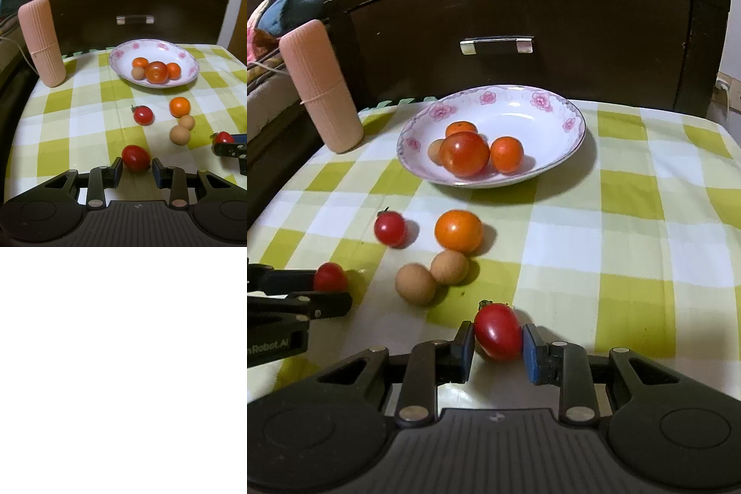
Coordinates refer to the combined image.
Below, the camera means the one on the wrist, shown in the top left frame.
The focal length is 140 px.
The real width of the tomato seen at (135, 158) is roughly 2.7 cm.
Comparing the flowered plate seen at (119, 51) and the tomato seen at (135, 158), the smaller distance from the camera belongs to the tomato.
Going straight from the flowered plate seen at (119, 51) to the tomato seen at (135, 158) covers 24.7 cm.
